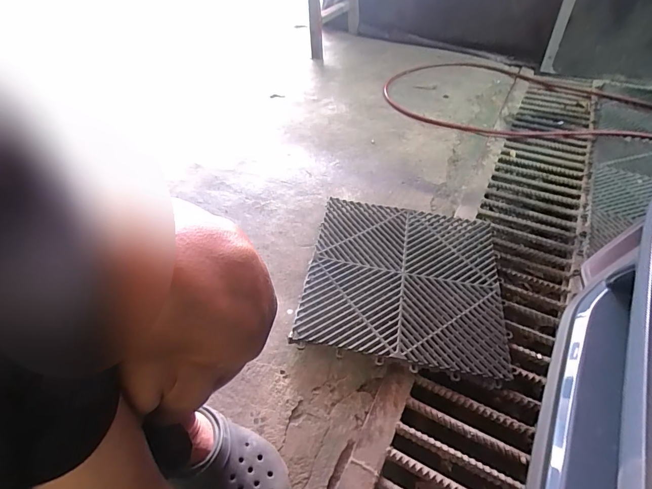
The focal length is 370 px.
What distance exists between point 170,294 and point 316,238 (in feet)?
2.201

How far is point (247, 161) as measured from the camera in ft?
3.854

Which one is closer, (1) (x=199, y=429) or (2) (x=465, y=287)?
(1) (x=199, y=429)

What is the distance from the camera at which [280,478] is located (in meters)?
0.531

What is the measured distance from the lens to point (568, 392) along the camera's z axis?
1.335ft

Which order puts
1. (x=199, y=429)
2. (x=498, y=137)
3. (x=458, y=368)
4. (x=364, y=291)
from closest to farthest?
(x=199, y=429) → (x=458, y=368) → (x=364, y=291) → (x=498, y=137)

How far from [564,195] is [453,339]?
0.606 meters

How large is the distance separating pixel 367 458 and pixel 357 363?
151mm

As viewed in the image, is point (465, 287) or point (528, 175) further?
point (528, 175)

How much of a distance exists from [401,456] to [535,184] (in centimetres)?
85.7

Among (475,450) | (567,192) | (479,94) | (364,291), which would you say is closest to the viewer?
(475,450)

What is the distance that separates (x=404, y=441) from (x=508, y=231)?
1.925ft

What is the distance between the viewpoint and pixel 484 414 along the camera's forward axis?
624mm

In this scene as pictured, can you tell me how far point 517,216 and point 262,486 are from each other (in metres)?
0.843

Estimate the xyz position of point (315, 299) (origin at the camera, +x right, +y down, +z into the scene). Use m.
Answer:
(-0.022, 0.111, 0.749)

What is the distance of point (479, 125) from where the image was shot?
1267 mm

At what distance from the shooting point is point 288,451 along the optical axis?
590 mm

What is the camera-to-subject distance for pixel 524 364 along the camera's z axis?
678mm

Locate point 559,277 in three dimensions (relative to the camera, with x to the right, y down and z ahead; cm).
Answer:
(52.0, 7.3, 83.0)

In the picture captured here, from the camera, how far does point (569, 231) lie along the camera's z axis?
91.4 centimetres

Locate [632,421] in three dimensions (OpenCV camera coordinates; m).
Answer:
(0.197, 0.114, 0.240)

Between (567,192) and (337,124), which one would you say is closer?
(567,192)

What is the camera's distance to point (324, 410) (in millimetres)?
636
